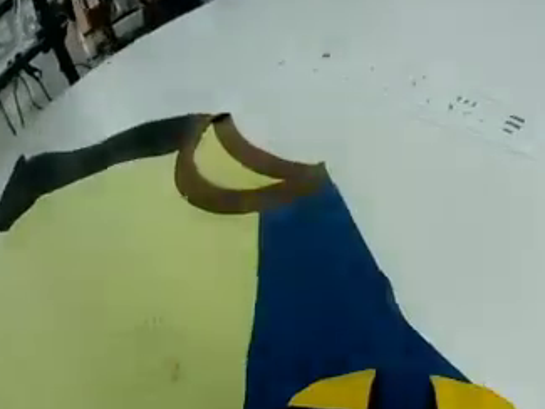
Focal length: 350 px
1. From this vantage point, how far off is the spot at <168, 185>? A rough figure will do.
Measured from the camera, the spot at <168, 185> is 26 centimeters away.
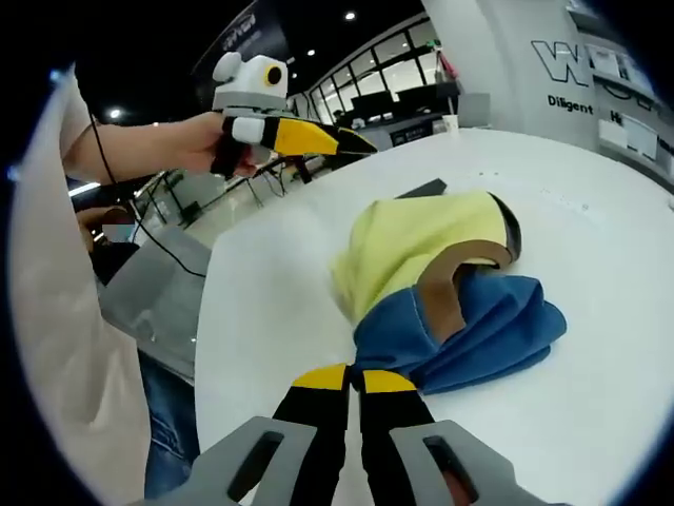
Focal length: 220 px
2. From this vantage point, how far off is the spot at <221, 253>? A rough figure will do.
Measured from the camera, the spot at <221, 253> is 49 centimeters away.
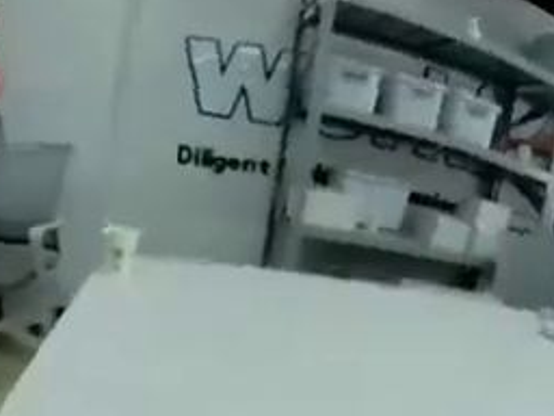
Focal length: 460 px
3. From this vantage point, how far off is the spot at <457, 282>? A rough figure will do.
Measured from the camera, the spot at <457, 282> is 276 centimeters away.
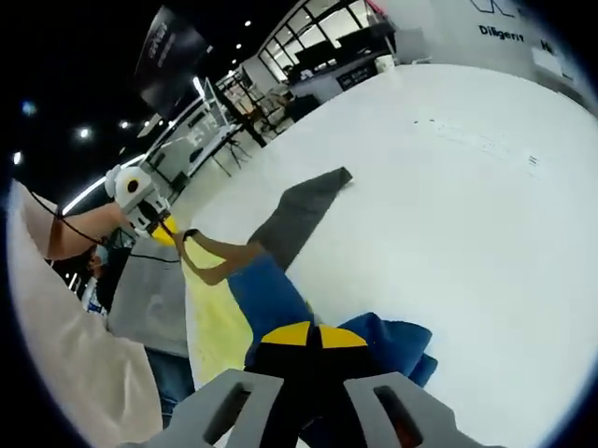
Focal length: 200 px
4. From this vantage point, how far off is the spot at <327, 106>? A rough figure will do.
Measured from the camera, the spot at <327, 106> is 61 centimeters away.
